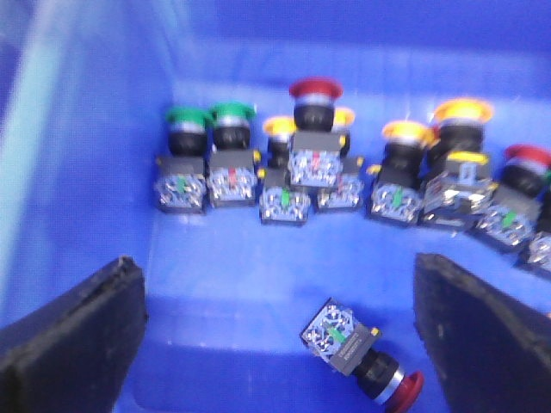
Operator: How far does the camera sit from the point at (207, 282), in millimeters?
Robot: 317 millimetres.
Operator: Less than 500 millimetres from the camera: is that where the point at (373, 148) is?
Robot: Yes.
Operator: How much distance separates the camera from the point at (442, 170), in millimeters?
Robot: 282 millimetres.
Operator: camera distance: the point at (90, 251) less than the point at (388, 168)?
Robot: Yes.
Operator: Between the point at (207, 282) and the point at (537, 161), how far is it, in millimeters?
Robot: 253 millimetres.
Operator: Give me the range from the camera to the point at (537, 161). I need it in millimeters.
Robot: 303 millimetres.
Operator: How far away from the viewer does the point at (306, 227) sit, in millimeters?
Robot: 319 millimetres.
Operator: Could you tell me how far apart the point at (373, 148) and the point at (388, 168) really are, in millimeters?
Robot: 39 millimetres.
